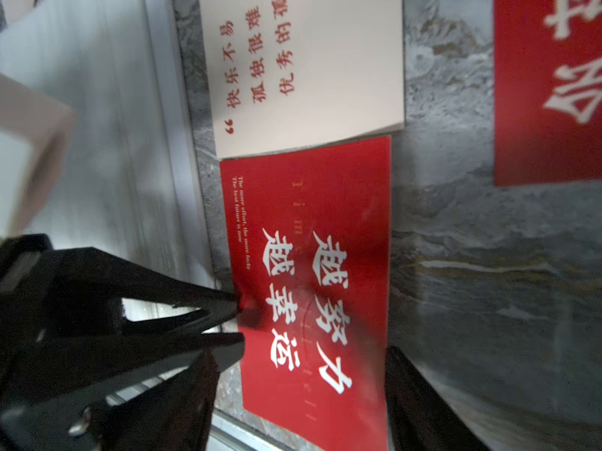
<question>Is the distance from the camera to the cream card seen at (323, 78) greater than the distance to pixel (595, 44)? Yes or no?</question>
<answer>yes</answer>
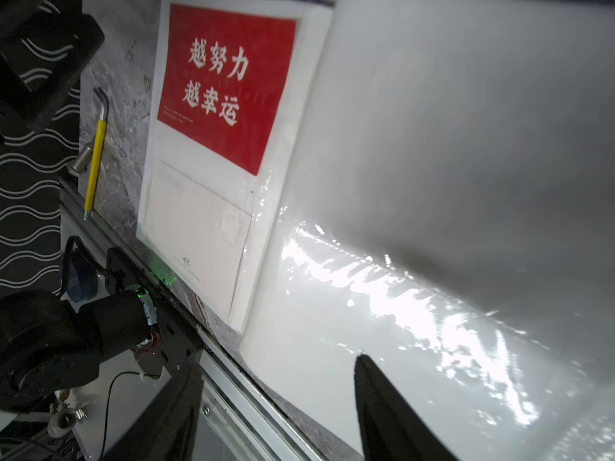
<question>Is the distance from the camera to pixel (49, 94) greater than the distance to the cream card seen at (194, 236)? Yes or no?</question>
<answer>no</answer>
